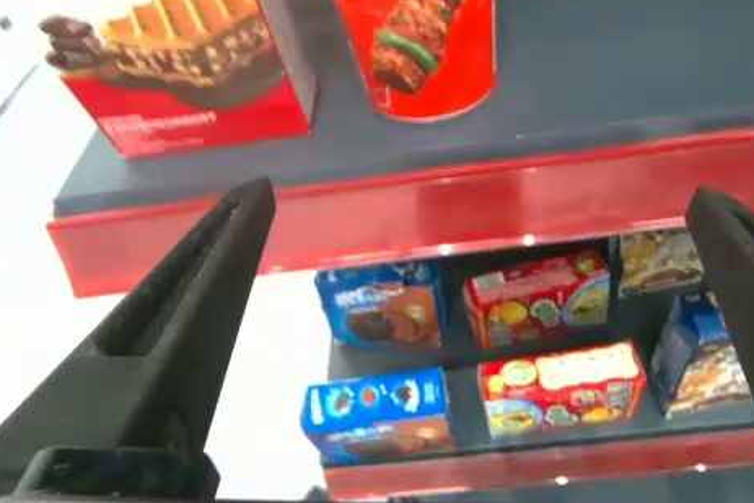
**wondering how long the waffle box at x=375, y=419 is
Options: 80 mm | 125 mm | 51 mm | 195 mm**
125 mm

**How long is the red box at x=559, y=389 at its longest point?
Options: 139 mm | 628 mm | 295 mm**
139 mm

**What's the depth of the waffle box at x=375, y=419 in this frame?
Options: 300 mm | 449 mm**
449 mm

